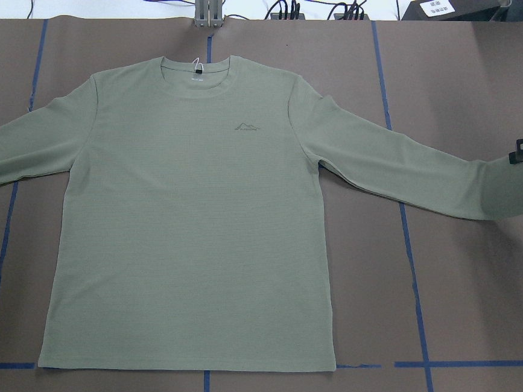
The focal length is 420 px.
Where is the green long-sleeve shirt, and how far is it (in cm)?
(190, 233), 84.5 cm
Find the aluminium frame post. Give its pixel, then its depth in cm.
(208, 14), 99.1 cm
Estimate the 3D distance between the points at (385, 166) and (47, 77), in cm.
78.3
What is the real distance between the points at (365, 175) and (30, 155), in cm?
70.7
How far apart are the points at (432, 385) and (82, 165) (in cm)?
78.8
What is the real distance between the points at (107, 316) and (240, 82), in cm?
59.1
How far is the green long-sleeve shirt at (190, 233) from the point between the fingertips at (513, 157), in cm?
62.5
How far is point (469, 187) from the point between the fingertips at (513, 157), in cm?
10.9
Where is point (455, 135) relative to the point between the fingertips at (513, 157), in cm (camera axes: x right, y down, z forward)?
-2.7, -6.8, 14.4
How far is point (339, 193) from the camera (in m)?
0.884
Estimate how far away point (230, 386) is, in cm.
74.3
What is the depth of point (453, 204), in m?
0.864
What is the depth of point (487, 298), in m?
0.805
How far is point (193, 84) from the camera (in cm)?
96.7
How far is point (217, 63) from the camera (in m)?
0.990
